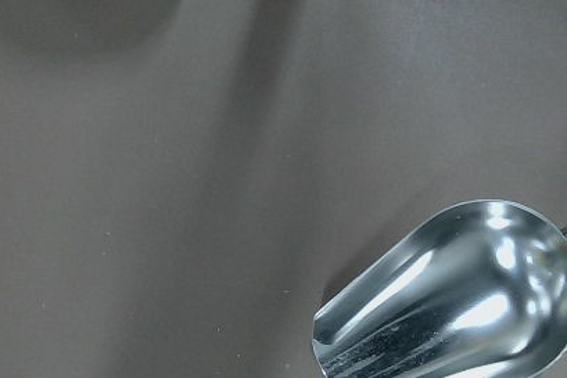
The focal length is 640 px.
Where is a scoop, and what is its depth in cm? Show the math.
Position in the image: (458, 310)
Opposite edges: (509, 203), (562, 353)
Size in pixels = √((562 − 509)² + (353 − 203)²) = 159 px
Physical size ≈ 8.5 cm
Depth = focal length × physical size / size in pixels = 640 × 8.5 / 159 = 34.2 cm
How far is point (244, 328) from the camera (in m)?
0.363
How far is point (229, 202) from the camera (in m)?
0.366
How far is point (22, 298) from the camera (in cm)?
36.1
